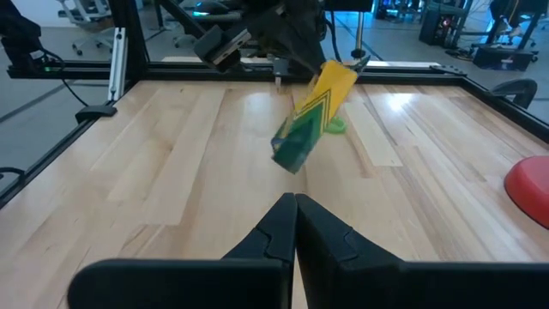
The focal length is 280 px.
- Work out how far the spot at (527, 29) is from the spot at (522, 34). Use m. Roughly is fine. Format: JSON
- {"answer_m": 0.07}
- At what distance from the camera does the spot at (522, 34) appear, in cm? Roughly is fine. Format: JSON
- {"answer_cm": 361}
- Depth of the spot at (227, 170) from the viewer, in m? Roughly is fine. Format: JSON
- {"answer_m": 0.36}
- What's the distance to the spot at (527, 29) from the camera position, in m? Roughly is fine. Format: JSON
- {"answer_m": 3.56}
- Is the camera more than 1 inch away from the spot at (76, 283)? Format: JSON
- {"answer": true}
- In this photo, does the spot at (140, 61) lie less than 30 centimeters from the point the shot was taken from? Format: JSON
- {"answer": false}
